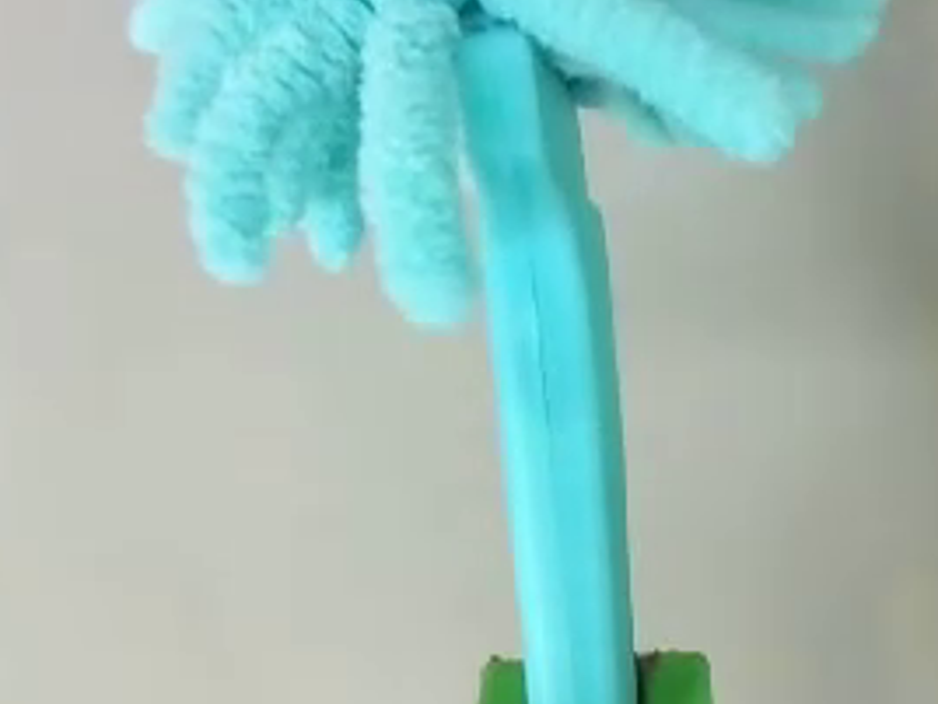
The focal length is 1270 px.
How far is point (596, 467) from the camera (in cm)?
10.8
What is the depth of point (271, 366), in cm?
31.0
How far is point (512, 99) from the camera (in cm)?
10.0
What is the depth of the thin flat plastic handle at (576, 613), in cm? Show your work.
Real size ≈ 1.0 cm
Edge pixels: (521, 618), (632, 608)
Size in the image = √((632 − 521)² + (618 − 608)²) = 111 px
Distance = focal length × real size / size in the image = 1270 × 1.0 / 111 = 11.4 cm
